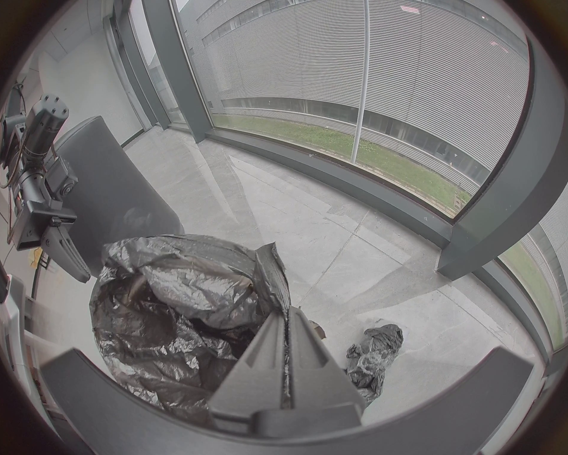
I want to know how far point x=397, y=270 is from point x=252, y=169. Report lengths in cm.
62.9

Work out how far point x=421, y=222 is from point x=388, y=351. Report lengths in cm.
33.9

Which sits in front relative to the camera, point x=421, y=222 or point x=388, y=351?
point x=388, y=351

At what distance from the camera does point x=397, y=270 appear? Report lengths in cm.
32.9

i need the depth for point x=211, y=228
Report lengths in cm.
48.1

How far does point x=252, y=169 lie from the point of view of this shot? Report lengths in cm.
63.2

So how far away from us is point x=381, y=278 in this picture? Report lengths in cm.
32.7

